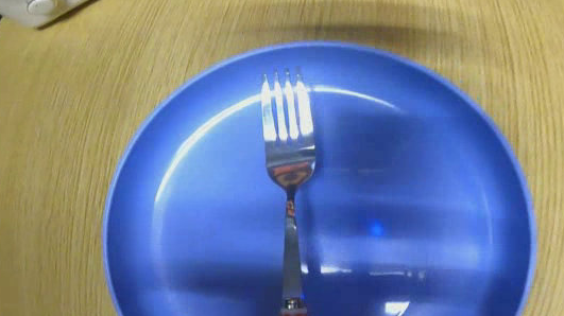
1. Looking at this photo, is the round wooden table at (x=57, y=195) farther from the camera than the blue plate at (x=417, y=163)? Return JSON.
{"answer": true}
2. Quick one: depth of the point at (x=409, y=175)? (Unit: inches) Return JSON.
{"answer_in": 6.4}
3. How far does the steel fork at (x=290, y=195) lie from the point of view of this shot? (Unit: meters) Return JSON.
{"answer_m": 0.157}
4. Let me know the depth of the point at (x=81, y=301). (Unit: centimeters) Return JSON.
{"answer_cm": 19.1}
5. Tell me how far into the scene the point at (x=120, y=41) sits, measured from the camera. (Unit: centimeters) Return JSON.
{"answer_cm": 23.8}
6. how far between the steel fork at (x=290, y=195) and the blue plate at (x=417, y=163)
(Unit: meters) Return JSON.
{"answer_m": 0.065}
